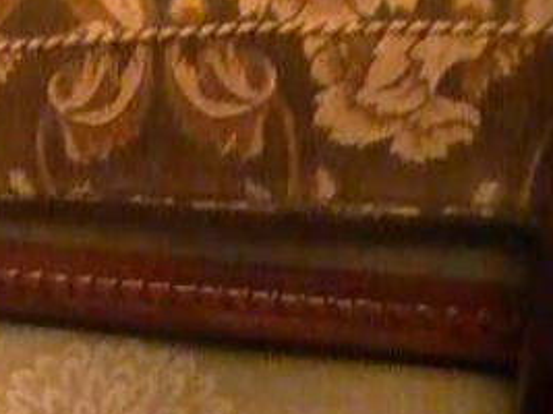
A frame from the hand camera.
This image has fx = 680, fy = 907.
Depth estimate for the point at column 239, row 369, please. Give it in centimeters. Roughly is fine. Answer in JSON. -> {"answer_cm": 108}
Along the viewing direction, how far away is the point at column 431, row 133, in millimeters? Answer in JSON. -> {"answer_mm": 818}
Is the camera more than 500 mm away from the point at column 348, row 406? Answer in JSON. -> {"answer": true}
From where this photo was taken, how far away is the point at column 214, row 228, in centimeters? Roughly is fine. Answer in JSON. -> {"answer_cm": 96}
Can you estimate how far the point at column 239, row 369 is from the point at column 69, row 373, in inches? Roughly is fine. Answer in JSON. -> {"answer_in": 11}
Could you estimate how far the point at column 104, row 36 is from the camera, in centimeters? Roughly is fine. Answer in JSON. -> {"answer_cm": 82}
